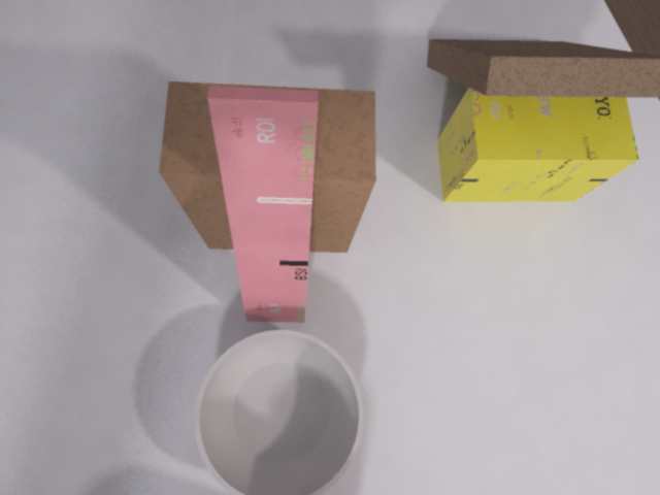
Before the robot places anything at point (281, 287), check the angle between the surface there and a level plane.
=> 72°.
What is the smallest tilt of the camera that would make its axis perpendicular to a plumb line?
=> 75°.
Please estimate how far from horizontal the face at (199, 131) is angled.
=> 0°.
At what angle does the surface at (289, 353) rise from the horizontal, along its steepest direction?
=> 54°.
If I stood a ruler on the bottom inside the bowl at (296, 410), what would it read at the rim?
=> 42 mm.
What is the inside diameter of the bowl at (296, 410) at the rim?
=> 109 mm.
